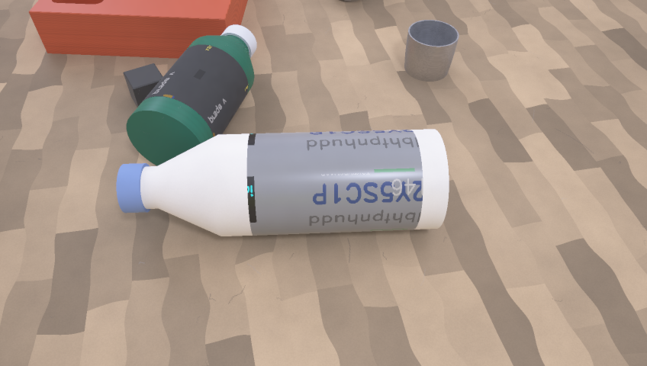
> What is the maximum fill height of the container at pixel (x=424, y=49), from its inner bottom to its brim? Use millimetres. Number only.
30
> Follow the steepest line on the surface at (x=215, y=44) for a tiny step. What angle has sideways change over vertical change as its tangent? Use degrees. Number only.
82
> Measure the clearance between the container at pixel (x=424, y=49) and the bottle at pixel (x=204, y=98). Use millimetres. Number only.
129
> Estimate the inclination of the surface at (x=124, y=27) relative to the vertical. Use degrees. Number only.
0
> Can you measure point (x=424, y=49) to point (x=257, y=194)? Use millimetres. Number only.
215
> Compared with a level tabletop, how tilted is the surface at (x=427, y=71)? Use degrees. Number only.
86
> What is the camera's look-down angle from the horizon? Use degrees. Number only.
48
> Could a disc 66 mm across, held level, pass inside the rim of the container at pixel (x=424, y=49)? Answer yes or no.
no
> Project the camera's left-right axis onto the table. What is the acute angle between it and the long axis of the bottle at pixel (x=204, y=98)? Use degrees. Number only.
74
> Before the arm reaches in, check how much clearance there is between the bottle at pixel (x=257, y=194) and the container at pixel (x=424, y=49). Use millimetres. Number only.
115
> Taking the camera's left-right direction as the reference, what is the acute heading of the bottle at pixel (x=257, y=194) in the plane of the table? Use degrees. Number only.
3
